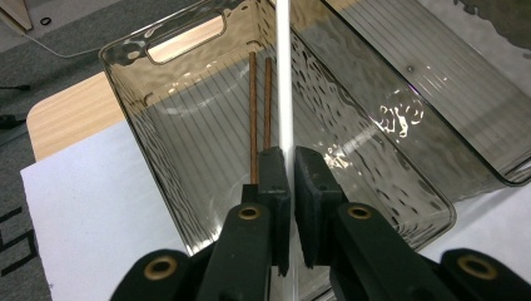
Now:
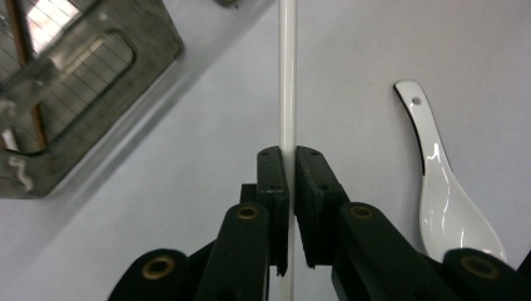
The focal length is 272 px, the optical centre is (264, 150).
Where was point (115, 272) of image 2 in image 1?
out of view
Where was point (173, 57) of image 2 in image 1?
hidden
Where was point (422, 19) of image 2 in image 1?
out of view
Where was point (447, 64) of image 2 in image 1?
out of view
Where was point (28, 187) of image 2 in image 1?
out of view
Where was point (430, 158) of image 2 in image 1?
out of view
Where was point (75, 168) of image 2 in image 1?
out of view
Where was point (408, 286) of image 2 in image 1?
on the gripper
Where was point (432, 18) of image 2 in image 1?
out of view
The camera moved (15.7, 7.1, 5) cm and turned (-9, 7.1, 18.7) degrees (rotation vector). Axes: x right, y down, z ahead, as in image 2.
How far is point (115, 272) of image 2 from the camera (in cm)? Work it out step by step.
Match in image 1: out of view, so can't triangulate
Depth ≈ 17.3 cm
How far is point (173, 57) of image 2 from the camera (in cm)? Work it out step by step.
Match in image 1: hidden, so can't triangulate
Depth ≈ 19.6 cm
